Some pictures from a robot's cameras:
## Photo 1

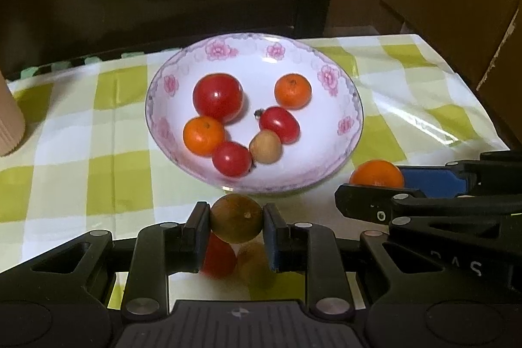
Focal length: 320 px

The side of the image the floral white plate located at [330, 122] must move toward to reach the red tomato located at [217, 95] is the left.
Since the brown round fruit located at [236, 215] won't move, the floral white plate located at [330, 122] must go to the left in the image to meet it.
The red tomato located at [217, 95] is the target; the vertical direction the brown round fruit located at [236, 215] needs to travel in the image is up.
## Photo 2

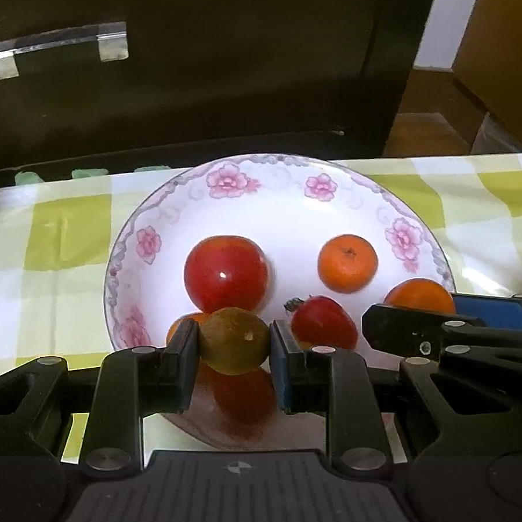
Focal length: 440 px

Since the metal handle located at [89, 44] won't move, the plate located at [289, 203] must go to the left in the image to meet it.
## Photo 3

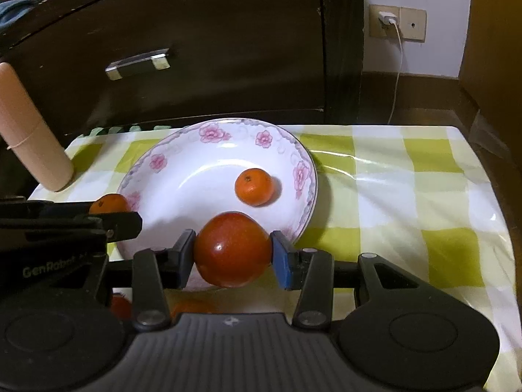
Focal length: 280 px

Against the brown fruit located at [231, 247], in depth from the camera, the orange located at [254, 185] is farther.
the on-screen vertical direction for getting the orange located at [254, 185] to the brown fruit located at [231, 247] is down
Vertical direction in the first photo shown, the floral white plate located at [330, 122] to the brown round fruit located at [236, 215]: down.
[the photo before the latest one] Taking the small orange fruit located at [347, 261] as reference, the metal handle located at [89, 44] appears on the left side in the photo.
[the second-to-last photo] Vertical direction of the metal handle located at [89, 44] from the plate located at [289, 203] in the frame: up
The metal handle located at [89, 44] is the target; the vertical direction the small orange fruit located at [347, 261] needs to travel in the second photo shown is up.
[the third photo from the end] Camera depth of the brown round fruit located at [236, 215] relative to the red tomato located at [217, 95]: closer.
